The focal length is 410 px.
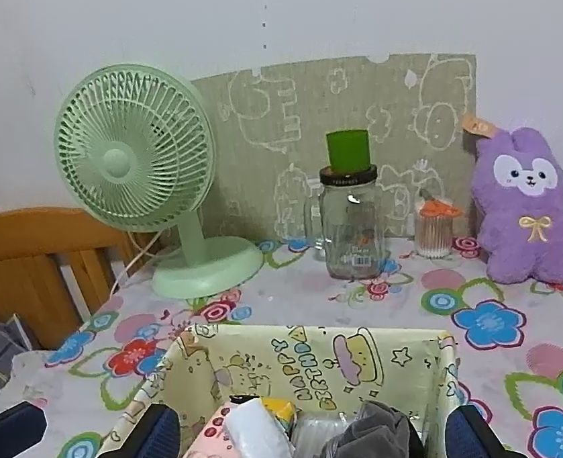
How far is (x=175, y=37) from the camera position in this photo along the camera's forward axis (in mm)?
609

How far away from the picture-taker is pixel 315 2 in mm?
540

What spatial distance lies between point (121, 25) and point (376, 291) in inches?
23.65

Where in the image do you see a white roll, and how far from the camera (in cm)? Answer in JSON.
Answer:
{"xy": [265, 450], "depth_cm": 21.4}

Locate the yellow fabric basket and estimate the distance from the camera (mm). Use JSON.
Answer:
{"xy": [315, 359], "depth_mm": 281}

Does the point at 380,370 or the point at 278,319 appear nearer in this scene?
the point at 380,370

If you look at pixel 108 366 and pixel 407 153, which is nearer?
pixel 108 366

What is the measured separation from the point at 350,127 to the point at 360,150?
0.431 feet

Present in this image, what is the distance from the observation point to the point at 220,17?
581 mm

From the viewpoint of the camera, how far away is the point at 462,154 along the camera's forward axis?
56.7 centimetres

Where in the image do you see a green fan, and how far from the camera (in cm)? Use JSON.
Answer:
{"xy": [141, 171], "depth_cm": 45.0}

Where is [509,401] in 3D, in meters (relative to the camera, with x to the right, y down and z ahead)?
(0.194, 0.141, 0.289)

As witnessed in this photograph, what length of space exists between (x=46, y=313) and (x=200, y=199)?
26.88 inches

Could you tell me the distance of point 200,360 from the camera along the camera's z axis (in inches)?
11.83

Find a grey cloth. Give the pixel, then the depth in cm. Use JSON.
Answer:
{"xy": [372, 450], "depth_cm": 18.6}

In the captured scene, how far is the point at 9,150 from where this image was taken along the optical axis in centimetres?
77.3

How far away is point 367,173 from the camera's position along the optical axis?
0.483 metres

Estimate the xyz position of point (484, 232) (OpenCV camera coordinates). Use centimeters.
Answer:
(26.0, -0.3, 49.0)

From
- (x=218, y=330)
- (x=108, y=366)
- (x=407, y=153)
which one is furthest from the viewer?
(x=407, y=153)

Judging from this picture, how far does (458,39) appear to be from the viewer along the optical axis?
506mm

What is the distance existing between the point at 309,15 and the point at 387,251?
37.0 centimetres

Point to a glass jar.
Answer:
[352,225]

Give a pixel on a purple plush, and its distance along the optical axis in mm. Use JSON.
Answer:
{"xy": [523, 208], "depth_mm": 449}
